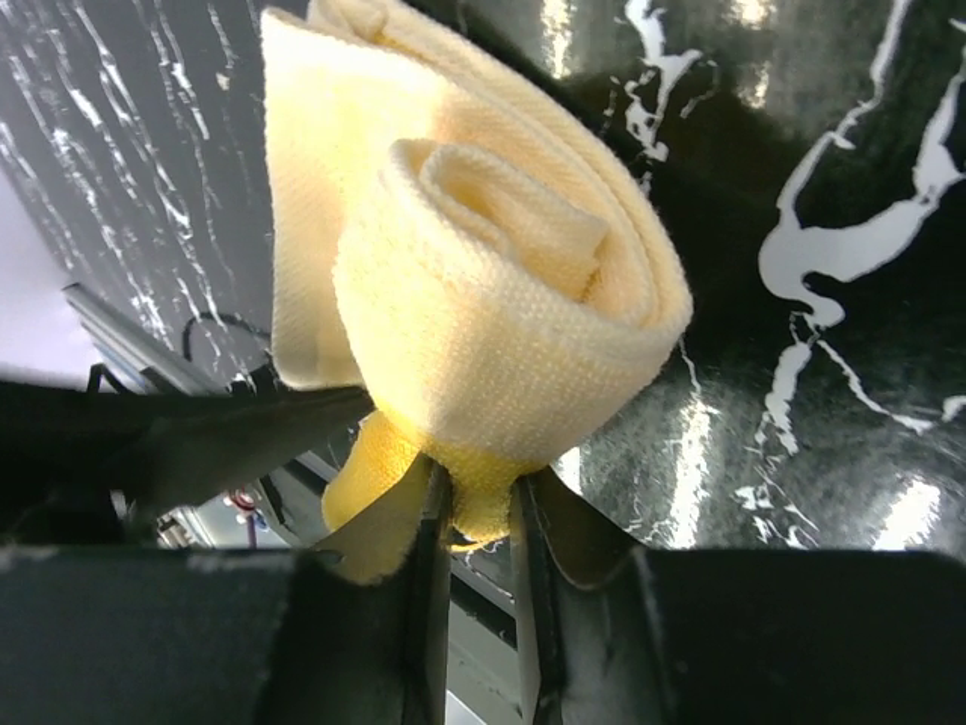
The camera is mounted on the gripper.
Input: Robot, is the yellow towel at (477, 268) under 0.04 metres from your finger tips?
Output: no
